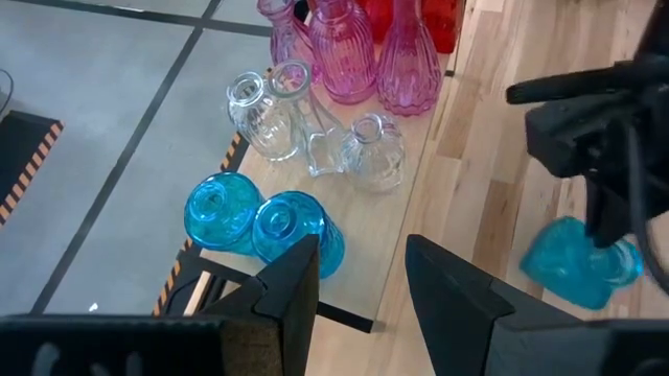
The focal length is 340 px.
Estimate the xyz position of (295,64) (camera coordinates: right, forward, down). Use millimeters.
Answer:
(-32, 264, -99)

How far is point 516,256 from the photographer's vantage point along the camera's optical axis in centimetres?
43.2

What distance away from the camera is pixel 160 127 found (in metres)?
1.78

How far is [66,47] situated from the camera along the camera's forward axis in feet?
7.24

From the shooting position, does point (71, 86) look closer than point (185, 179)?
No

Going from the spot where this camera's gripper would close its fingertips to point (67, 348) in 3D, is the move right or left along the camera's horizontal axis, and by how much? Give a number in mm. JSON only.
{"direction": "left", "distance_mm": 38}

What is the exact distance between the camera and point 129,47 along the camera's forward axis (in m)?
2.08

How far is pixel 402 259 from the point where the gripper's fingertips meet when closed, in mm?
367

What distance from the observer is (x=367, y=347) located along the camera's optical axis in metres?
0.43

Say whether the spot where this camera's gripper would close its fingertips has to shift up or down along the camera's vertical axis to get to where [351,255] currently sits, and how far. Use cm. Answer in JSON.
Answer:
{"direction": "down", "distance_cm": 4.3}

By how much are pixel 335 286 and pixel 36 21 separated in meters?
3.25

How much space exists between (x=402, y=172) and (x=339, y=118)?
0.10 m

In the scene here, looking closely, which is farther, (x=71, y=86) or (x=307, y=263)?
(x=71, y=86)

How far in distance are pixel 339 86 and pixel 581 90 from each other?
22.9cm

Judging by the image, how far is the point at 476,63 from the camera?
548 mm

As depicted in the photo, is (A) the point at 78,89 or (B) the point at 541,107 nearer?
(B) the point at 541,107

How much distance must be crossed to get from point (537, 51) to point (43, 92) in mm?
2673

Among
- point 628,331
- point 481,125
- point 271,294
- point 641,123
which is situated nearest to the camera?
point 628,331

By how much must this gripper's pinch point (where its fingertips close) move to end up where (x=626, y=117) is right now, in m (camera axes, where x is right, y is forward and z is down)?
(0.161, 0.088, -0.063)

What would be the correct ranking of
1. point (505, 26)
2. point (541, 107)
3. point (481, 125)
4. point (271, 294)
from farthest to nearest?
point (505, 26) > point (481, 125) > point (541, 107) > point (271, 294)

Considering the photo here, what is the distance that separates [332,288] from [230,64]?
5.988 ft

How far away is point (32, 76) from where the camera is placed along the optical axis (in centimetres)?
215.7

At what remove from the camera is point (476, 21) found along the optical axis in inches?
22.78

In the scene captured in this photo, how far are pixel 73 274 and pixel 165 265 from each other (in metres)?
0.48

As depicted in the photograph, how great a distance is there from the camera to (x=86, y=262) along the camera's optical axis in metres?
1.55

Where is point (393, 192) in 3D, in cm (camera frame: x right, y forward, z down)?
(5.8, 34.4, 0.2)

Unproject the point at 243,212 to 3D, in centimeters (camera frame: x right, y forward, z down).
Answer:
(-7.7, 27.9, 1.8)
